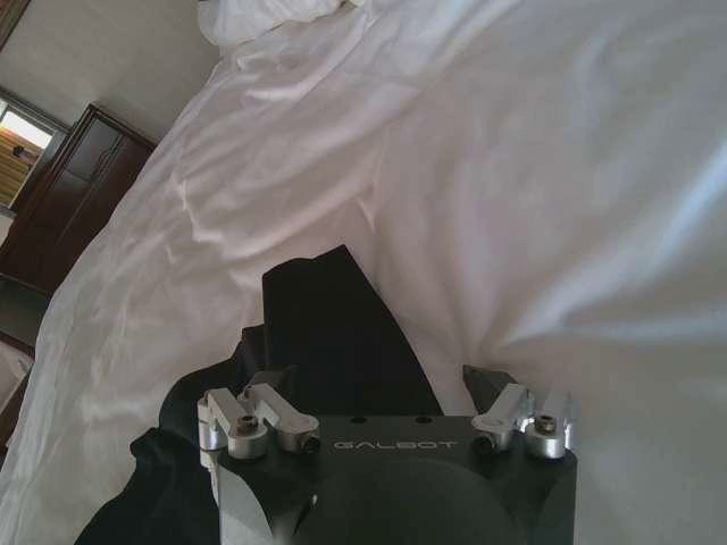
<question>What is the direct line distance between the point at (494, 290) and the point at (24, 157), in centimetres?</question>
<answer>346.0</answer>
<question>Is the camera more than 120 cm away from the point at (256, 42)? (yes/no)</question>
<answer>No</answer>
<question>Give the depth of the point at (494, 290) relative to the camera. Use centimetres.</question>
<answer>19.8</answer>
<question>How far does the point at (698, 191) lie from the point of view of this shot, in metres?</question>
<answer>0.148</answer>
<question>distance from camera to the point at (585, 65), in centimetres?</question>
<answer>20.9</answer>
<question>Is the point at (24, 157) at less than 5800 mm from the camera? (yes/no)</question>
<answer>Yes</answer>
